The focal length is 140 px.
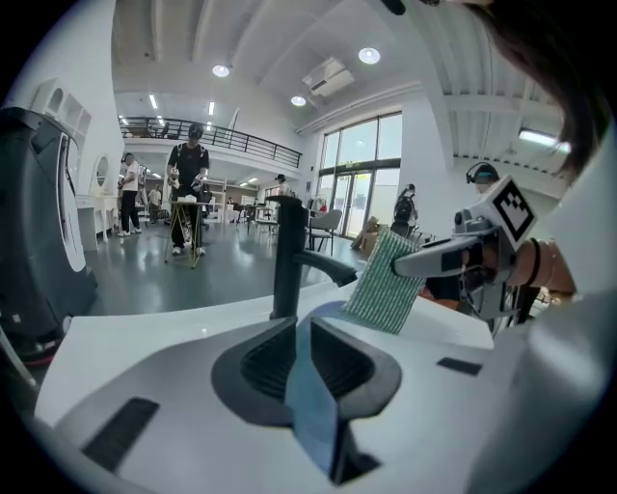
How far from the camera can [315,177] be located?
5.158 meters

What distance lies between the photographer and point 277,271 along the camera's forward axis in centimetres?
19.6

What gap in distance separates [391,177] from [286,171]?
12.634 feet

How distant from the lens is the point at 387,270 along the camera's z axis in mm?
166

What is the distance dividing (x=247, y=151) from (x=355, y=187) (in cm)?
391.6

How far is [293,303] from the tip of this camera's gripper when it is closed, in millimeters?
99

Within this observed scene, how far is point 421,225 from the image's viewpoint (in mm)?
2605

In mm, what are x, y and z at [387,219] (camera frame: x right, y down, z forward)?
(2202, -700, 3506)

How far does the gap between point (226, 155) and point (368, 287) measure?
5.581 meters

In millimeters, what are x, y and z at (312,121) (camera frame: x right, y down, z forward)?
(323, -4675, 4419)

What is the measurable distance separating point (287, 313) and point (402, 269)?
0.165 meters

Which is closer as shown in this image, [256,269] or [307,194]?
[256,269]

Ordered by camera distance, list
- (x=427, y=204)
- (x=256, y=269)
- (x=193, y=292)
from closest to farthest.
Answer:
(x=193, y=292) < (x=256, y=269) < (x=427, y=204)

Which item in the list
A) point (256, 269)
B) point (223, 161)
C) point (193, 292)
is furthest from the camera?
point (223, 161)

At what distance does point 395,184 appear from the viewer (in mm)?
3250

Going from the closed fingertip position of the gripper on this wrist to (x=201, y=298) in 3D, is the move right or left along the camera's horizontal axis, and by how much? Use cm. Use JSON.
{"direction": "left", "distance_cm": 72.8}

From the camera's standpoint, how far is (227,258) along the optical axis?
167.8 centimetres

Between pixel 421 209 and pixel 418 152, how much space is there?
1342 millimetres

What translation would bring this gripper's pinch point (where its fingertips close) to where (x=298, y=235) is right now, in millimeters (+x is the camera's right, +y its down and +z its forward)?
(-15, -66, 71)

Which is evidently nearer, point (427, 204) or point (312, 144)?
point (427, 204)

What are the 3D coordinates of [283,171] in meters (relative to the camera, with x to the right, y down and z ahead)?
(-0.804, -2.955, 5.324)

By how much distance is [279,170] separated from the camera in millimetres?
5208

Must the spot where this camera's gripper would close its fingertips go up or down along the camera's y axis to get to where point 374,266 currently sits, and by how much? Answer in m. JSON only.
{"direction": "up", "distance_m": 0.027}

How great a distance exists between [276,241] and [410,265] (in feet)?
9.360

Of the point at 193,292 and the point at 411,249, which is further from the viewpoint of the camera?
the point at 193,292

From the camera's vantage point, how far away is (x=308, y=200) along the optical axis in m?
5.461

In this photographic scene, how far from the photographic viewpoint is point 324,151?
4.977 metres
